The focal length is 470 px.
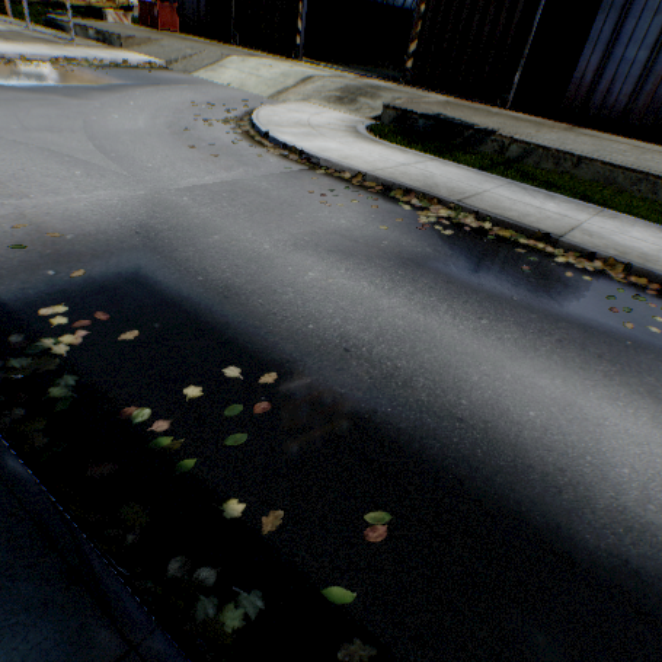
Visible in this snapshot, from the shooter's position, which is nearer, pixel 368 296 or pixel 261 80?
pixel 368 296

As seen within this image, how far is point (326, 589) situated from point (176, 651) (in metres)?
0.82

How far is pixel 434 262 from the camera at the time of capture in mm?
6495

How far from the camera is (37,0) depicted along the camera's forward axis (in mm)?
32423

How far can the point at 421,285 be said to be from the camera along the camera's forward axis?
5.79 meters

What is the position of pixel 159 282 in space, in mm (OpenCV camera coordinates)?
(-1794, -479, 4895)

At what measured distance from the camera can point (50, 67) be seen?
51.4 feet

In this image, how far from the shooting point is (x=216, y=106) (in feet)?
46.2

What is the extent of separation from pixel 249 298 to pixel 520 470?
303cm

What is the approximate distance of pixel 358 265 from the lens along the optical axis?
19.8 ft

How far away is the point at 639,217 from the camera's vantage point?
9752 mm

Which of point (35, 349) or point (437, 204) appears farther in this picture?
point (437, 204)

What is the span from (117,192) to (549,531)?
272 inches

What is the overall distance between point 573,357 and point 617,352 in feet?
2.01

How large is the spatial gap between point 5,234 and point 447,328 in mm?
5023

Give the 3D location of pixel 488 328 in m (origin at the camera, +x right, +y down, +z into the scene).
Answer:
(1.70, -0.01, 5.13)

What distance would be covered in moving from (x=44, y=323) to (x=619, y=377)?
17.7ft

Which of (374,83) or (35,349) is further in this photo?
(374,83)

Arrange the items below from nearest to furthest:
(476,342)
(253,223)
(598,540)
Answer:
1. (598,540)
2. (476,342)
3. (253,223)

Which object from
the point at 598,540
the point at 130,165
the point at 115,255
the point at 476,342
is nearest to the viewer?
the point at 598,540

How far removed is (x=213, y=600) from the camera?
2.21m

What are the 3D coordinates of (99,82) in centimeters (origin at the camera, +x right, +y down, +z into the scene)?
(-698, -739, 1473)

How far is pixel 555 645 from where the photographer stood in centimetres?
228
